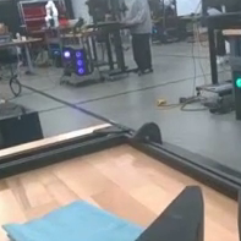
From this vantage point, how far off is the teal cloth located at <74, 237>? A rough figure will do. about 0.47 meters
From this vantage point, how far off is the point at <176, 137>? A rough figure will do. about 3.54 meters
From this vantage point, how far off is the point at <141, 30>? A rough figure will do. about 5.34 meters
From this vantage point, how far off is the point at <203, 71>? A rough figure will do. about 4.93 meters
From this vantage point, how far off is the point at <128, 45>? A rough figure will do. about 5.62 meters
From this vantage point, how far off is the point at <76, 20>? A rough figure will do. about 5.54 meters
